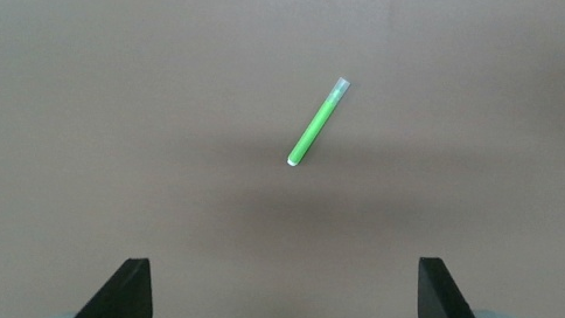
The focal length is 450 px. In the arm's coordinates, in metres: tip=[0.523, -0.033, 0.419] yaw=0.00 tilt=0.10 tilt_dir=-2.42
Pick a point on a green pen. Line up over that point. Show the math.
Green pen: at (342, 84)
Spot straight below the gripper: (330, 94)
Offset right in the image ≈ 0.016 m
Offset up in the image ≈ 0.013 m
Image right, in the arm's axes = (cos(yaw), sin(yaw)) = (cos(0.00), sin(0.00)) = (1.000, 0.000)
Image up, in the arm's axes = (-sin(yaw), cos(yaw)) = (0.000, 1.000)
Move = offset right * image right + offset up * image up = 0.016 * (1.000, 0.000) + 0.013 * (0.000, 1.000) = (0.016, 0.013) m
New position = tip + move = (0.523, -0.033) + (0.016, 0.013) = (0.539, -0.020) m
Length of the move = sqrt(0.016^2 + 0.013^2) = 0.021 m
Lined up before moving (within 0.02 m)? 0.021 >= 0.02, so no
